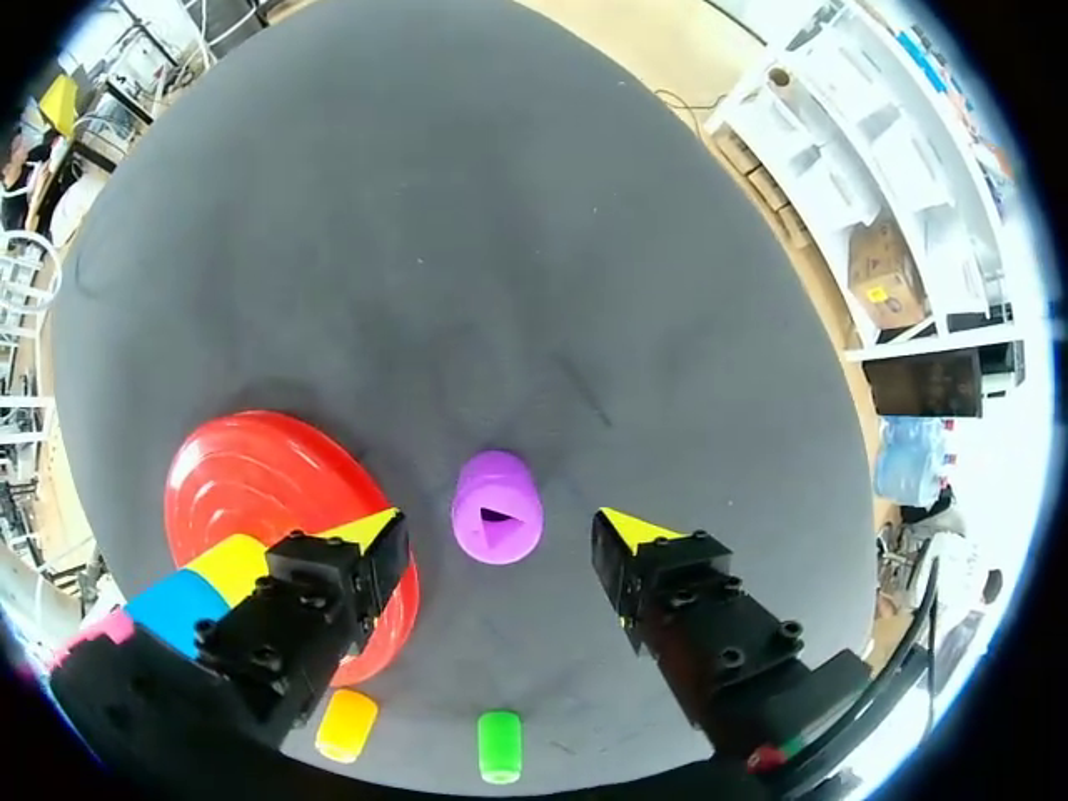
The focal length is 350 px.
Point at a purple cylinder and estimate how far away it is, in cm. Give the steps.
Pixel: (498, 518)
Edge pixels: (453, 507), (541, 507)
Span in the image = 541 − 453 = 88 px
True span ≈ 3.2 cm
Distance from the camera = focal length × true span / span in the image = 350 × 3.2 / 88 = 12.7 cm
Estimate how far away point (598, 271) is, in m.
0.177
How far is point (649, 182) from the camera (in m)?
0.180
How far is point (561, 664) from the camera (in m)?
0.172
